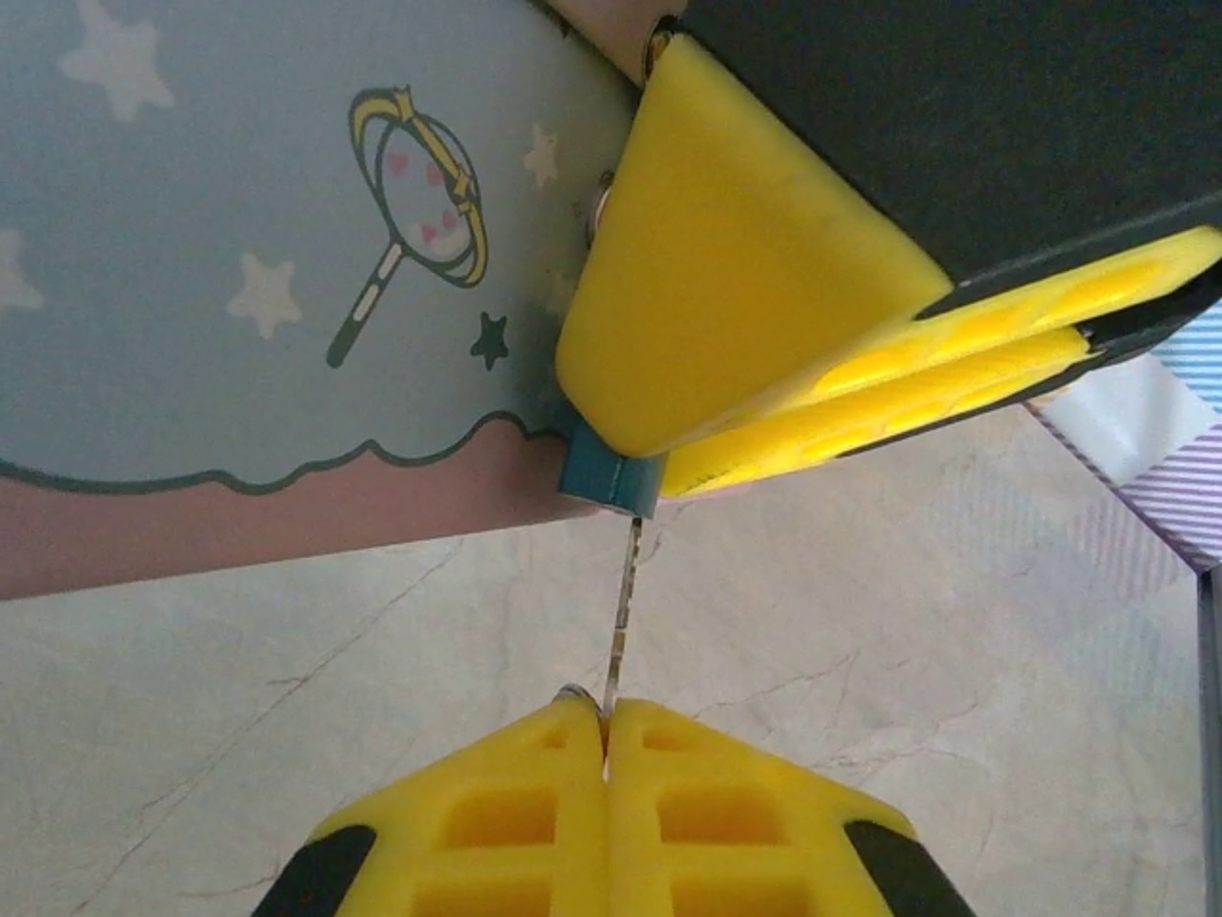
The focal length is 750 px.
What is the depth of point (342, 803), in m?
0.15
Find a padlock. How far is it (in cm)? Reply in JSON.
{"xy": [602, 472], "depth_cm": 8.7}
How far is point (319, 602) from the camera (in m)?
0.18
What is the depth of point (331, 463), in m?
0.07
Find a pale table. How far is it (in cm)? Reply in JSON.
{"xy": [917, 633], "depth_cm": 30.5}
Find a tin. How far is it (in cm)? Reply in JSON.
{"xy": [231, 230], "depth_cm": 5.6}
